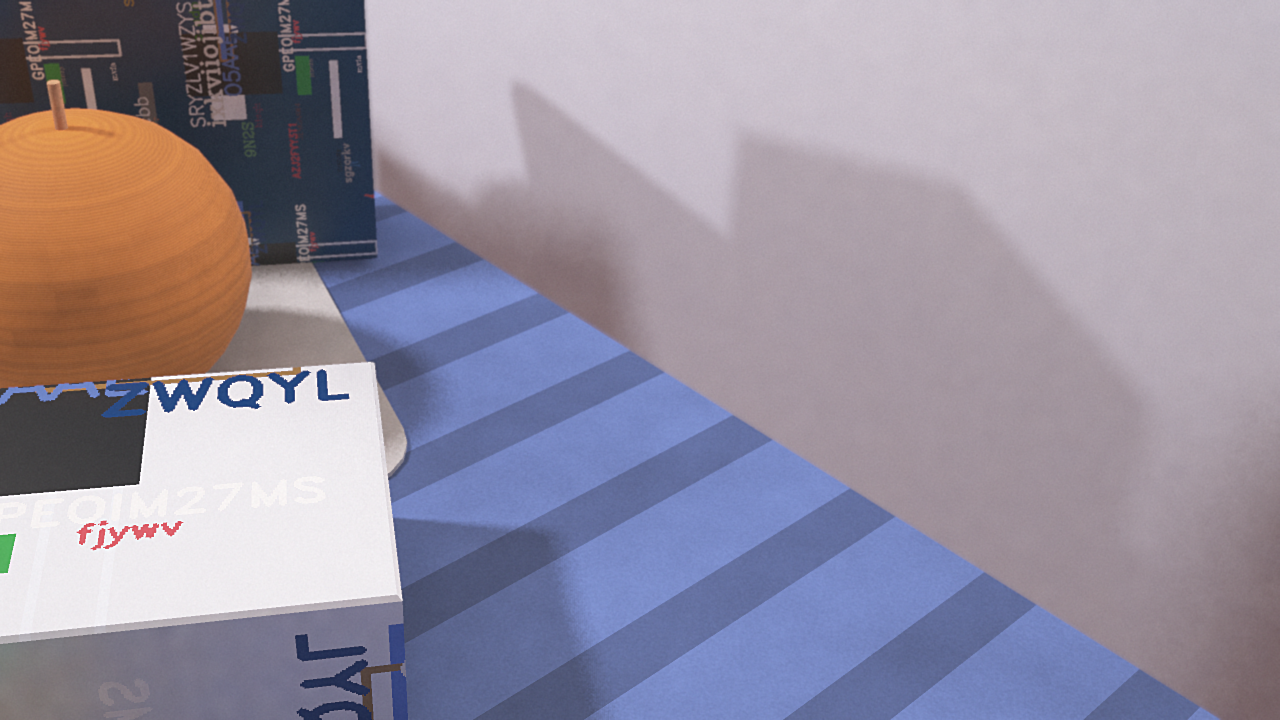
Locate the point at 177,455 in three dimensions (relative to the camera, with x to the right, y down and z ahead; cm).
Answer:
(-8.2, 1.7, 25.0)

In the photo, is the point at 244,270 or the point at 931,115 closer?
the point at 244,270

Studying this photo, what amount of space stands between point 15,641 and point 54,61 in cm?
17.9

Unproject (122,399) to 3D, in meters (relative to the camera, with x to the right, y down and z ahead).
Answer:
(-0.096, 0.007, 0.263)

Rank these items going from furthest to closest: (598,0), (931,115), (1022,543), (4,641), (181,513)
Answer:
1. (598,0)
2. (1022,543)
3. (931,115)
4. (181,513)
5. (4,641)

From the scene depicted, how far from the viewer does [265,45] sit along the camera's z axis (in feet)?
1.15

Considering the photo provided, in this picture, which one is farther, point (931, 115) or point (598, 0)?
point (598, 0)

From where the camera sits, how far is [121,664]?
218 millimetres

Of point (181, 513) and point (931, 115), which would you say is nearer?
point (181, 513)

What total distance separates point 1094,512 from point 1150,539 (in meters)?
0.03

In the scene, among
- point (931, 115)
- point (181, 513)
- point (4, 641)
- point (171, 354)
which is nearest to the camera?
point (4, 641)

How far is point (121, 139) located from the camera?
29.8cm

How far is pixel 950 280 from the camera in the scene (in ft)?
2.16

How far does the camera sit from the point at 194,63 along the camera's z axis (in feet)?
1.15

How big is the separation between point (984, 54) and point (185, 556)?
1.519ft

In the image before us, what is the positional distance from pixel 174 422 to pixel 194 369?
0.176ft

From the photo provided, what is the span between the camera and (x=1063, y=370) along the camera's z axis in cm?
62.9

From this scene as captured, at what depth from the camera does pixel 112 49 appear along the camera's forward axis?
343 mm

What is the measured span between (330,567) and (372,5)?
0.77 m

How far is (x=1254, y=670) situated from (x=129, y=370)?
0.50m

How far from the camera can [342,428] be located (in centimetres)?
26.0

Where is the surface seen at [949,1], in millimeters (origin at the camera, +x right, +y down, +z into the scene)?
(132, -153, 607)

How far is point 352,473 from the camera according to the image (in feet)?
0.82
